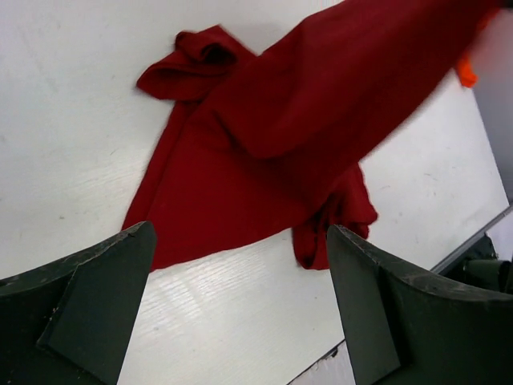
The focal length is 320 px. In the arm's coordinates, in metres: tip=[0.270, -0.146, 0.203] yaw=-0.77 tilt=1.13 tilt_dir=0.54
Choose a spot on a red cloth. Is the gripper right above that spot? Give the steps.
Red cloth: pixel (232, 166)
Spot straight below the gripper: (162, 240)
Offset right in the picture ~ 0.073 m
Offset up in the picture ~ 0.082 m
Picture right, in the arm's axes = (cos(yaw), sin(yaw)) = (cos(-0.77), sin(-0.77)) = (0.718, -0.696)
Picture up, in the arm's axes = (-sin(yaw), cos(yaw)) = (0.696, 0.718)
Move = offset right * picture right + offset up * picture up = 0.073 * (0.718, -0.696) + 0.082 * (0.696, 0.718) = (0.109, 0.008) m
Goal = tip + move = (0.270, -0.146) + (0.109, 0.008) = (0.379, -0.138) m
Distance to move = sqrt(0.109**2 + 0.008**2) = 0.109 m
Lined up (within 0.02 m)? 0.109 >= 0.02, so no
